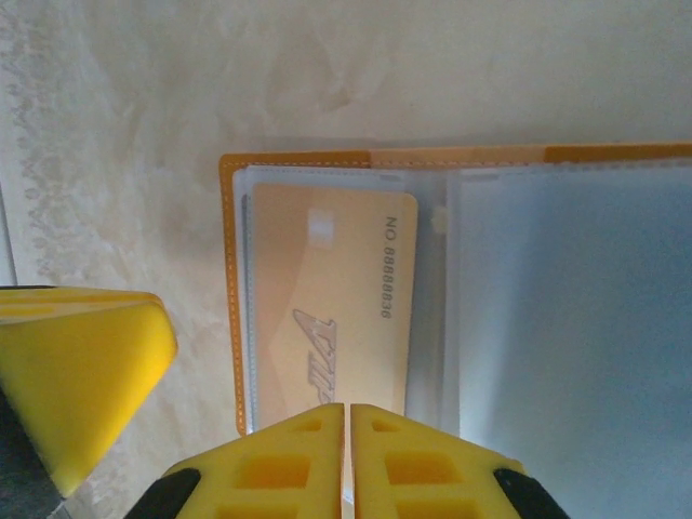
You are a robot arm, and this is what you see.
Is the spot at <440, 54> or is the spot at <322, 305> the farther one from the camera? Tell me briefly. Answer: The spot at <322, 305> is more distant.
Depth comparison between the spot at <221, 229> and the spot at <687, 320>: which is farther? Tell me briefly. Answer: It's the spot at <221, 229>.
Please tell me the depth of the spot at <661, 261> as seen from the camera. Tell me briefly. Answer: The depth is 6.5 cm.
